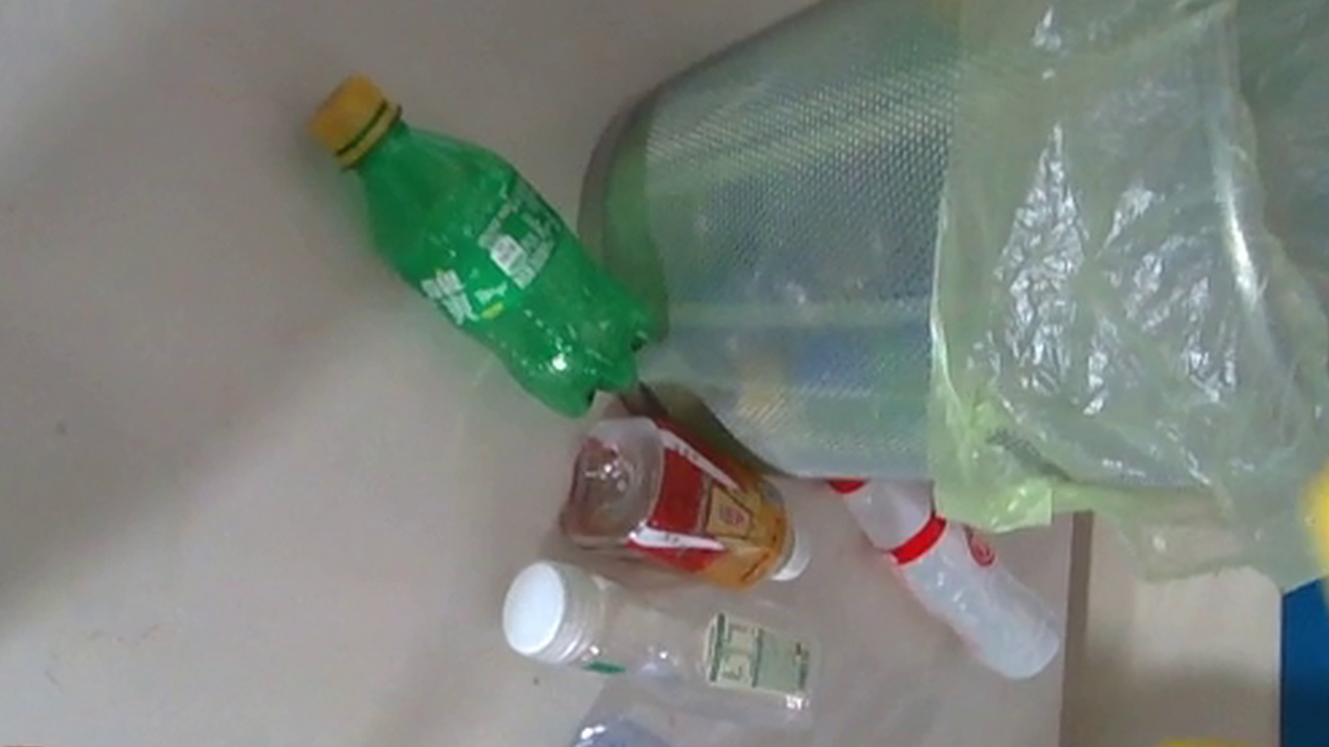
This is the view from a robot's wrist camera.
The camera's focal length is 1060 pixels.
width across the green bottle (cm): 5.7
the green bottle depth (from camera) (cm): 39.5
length of the green bottle (cm): 16.1
the bin depth estimate (cm): 40.6
